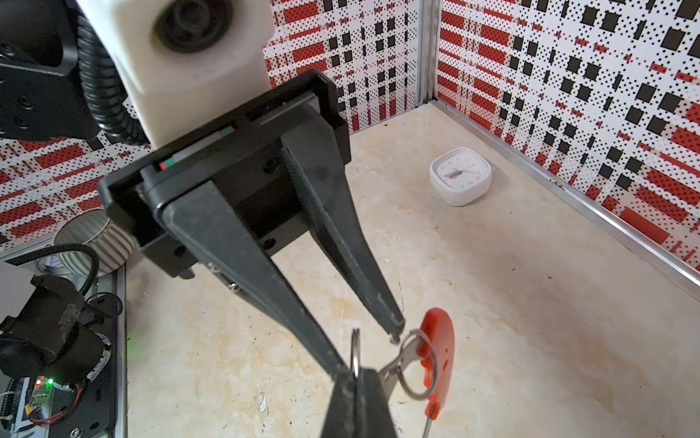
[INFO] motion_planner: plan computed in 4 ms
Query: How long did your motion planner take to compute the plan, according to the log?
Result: 4 ms
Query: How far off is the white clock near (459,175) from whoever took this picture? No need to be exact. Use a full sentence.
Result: The white clock near (459,175) has a depth from the camera of 57 cm.
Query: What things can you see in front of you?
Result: Robot arms, a gripper, a clock, a red-and-silver tool, a ribbed metallic container
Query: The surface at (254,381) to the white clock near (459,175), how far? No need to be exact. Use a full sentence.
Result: distance from the surface at (254,381) to the white clock near (459,175) is roughly 43 cm
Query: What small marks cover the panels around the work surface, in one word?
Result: Dots
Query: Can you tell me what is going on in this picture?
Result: A black two-fingered gripper on a white robot arm is held over a pale work surface, close to an orange-red and metal object with a ring, with a small white clock further back.
